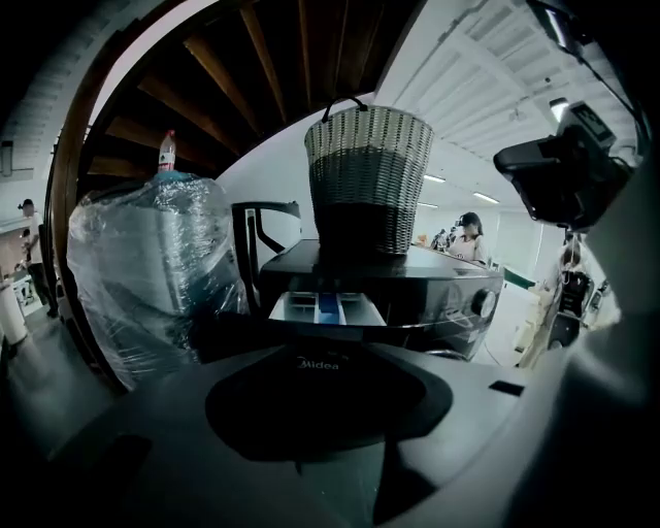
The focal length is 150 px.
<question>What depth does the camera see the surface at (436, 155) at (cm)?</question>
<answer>245.2</answer>
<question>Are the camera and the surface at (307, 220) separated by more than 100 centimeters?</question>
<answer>Yes.</answer>
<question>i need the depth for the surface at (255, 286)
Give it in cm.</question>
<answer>116.3</answer>
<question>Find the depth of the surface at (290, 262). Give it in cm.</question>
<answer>31.1</answer>
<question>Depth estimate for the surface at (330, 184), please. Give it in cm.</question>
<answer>42.5</answer>
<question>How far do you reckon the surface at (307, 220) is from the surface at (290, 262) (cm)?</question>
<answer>147.4</answer>
